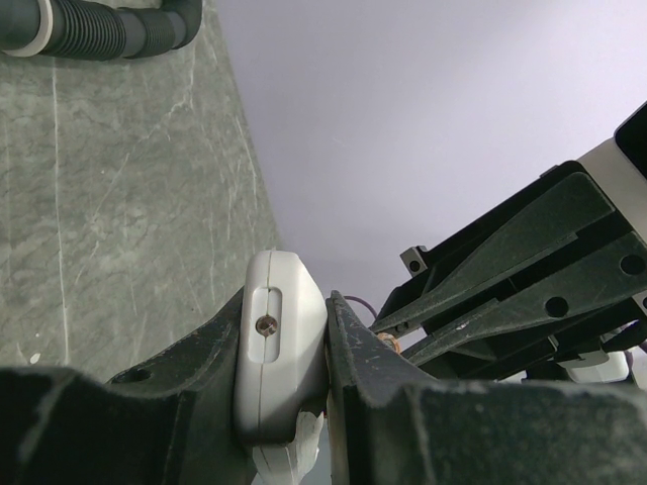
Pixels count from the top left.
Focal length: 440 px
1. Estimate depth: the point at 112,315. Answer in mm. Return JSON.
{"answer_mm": 362}
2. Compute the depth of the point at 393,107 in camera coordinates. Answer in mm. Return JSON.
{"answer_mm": 724}
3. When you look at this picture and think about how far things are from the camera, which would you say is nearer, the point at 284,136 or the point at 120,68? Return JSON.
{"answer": "point at 120,68"}
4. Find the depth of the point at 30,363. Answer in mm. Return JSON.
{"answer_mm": 283}
